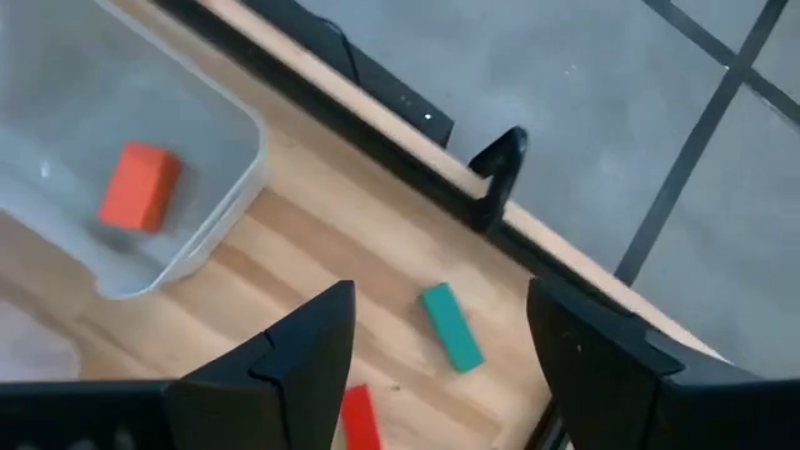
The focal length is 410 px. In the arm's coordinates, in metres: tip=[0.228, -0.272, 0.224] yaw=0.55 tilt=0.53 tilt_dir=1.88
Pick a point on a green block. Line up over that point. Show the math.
Green block: pixel (443, 308)
Spot straight below the gripper: (382, 289)
Error right in the image ≈ 0.049 m
Error up in the image ≈ -0.015 m
Image right, in the arm's axes = (cos(yaw), sin(yaw)) = (cos(0.55), sin(0.55)) = (0.853, 0.523)
Image up, in the arm's axes = (-sin(yaw), cos(yaw)) = (-0.523, 0.853)
Move = error right × image right + error up × image up = 0.049 × (0.853, 0.523) + (-0.015) × (-0.523, 0.853) = (0.050, 0.013) m
New position = tip + move = (0.228, -0.272) + (0.050, 0.013) = (0.278, -0.259) m
Length of the move = √(0.050² + 0.013²) = 0.052 m
Lined up to begin with (within 0.02 m)? 0.052 ≥ 0.02, so no
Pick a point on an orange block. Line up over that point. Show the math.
Orange block: pixel (148, 168)
Spot straight below the gripper: (382, 289)
Error right in the image ≈ -0.173 m
Error up in the image ≈ 0.086 m
Image right, in the arm's axes = (cos(yaw), sin(yaw)) = (cos(0.55), sin(0.55)) = (0.853, 0.523)
Image up, in the arm's axes = (-sin(yaw), cos(yaw)) = (-0.523, 0.853)
Move = error right × image right + error up × image up = -0.173 × (0.853, 0.523) + 0.086 × (-0.523, 0.853) = (-0.193, -0.017) m
New position = tip + move = (0.228, -0.272) + (-0.193, -0.017) = (0.035, -0.289) m
Length of the move = √((-0.193)² + (-0.017)²) = 0.194 m
Lined up to begin with (within 0.02 m)? 0.194 ≥ 0.02, so no
